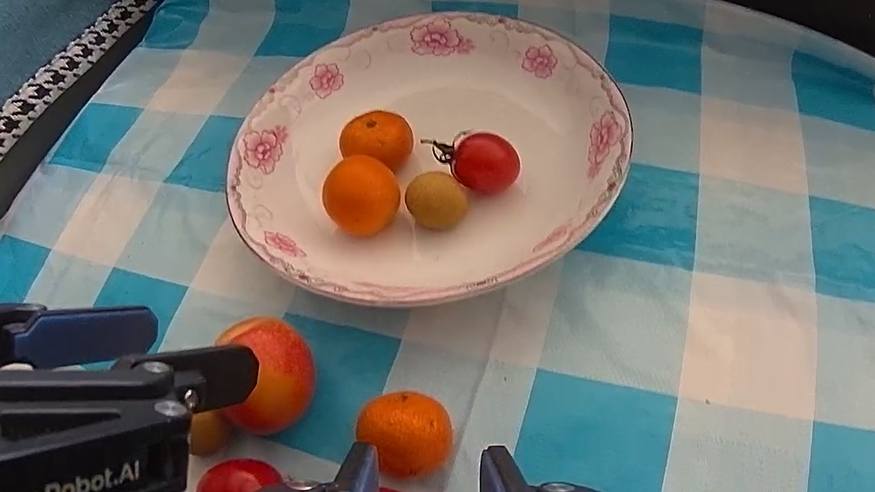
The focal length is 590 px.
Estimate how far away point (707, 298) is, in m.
0.223
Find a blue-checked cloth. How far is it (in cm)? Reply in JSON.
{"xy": [787, 331], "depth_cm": 20.8}
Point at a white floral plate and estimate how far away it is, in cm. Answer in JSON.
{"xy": [450, 71], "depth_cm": 29.8}
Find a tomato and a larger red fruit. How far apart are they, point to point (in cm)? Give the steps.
Tomato: at (226, 484), depth ≈ 19.8 cm
Larger red fruit: at (283, 392), depth ≈ 20.8 cm
Gap across the image ≈ 3.9 cm
Depth gap = 20.8 - 19.8 = 1.0 cm
Straight-line distance = √(gap across the image² + depth gap²) = √(3.9² + 1.0²) = 4.0 cm
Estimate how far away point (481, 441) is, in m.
0.217
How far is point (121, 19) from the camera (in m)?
0.371
